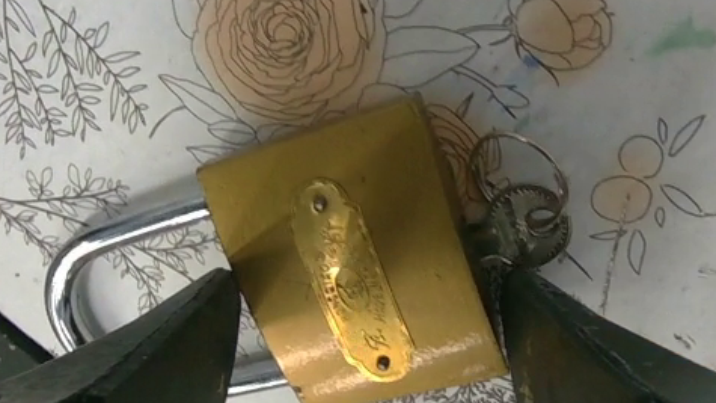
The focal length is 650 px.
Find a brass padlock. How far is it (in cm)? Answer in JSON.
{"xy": [332, 201], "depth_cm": 13.1}
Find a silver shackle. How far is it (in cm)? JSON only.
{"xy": [257, 375], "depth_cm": 17.2}
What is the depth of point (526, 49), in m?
0.133
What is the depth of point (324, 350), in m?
0.143
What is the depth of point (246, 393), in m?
0.176
